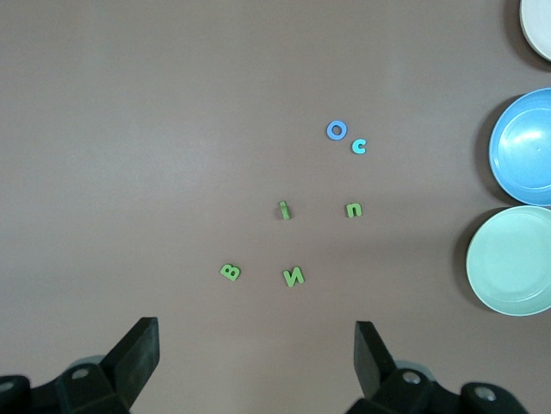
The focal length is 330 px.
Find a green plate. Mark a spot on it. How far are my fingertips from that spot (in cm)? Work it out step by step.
Where the fingertips would meet: at (257, 337), depth ≈ 16.4 cm
Green plate: at (510, 247), depth ≈ 60.4 cm
Forward = object depth − fingertip depth = 60.4 − 16.4 = 44.0 cm
Right of the fingertips ≈ 43.4 cm
Down from the fingertips ≈ 0.6 cm
Total distance = √(forward² + right² + down²) = √(44.0² + 43.4² + 0.6²) = 61.8 cm
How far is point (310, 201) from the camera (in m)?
0.602
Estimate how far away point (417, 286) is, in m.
0.618
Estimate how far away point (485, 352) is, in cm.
63.1
